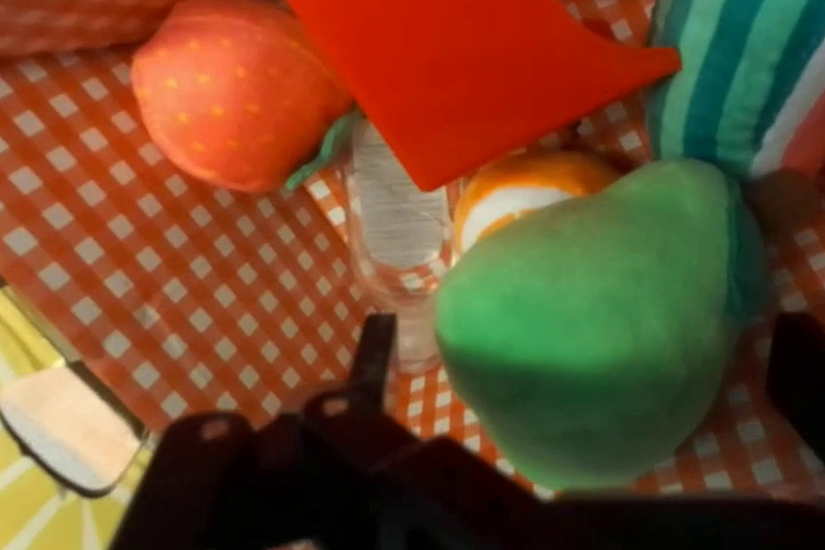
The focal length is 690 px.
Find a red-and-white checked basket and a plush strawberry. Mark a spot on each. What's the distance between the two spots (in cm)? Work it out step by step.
Red-and-white checked basket: at (150, 289), depth ≈ 17.4 cm
Plush strawberry: at (230, 91), depth ≈ 16.2 cm
Gap across the image ≈ 5.3 cm
Depth gap = 17.4 − 16.2 = 1.2 cm
Distance = √(gap across the image² + depth gap²) = √(5.3² + 1.2²) = 5.4 cm
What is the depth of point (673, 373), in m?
0.13
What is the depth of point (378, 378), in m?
0.13
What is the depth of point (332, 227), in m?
0.23
